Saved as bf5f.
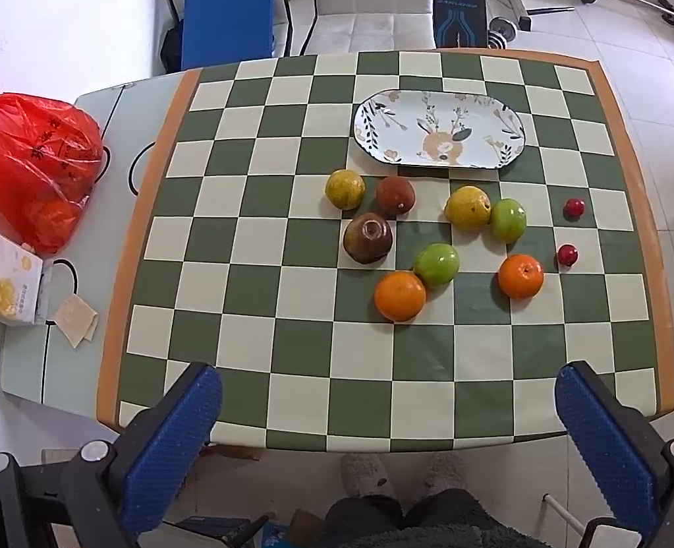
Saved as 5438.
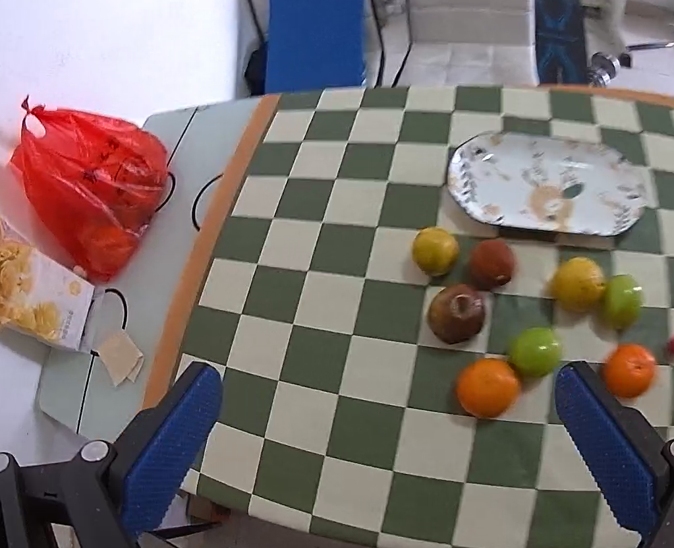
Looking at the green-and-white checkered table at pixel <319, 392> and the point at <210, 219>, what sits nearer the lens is the green-and-white checkered table at pixel <319, 392>.
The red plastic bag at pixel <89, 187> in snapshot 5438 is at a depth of 54.4 cm.
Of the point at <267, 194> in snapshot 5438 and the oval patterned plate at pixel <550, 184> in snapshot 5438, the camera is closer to the oval patterned plate at pixel <550, 184> in snapshot 5438.
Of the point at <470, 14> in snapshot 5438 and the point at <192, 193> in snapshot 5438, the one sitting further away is the point at <470, 14> in snapshot 5438.
